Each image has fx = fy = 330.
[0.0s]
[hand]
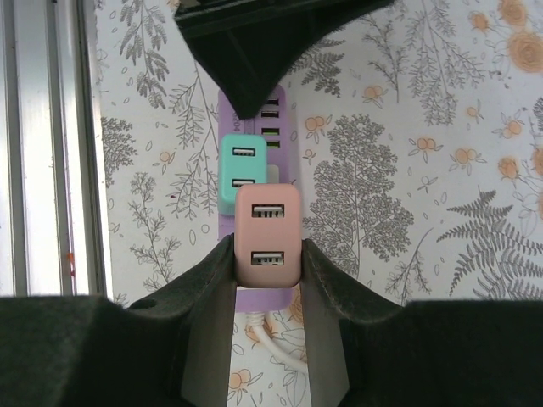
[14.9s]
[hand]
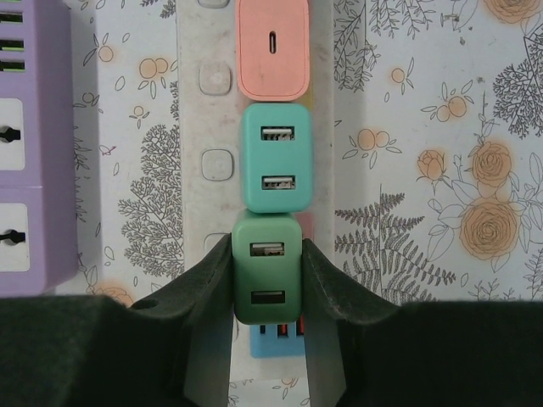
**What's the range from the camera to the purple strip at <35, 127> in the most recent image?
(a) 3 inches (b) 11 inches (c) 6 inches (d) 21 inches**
c

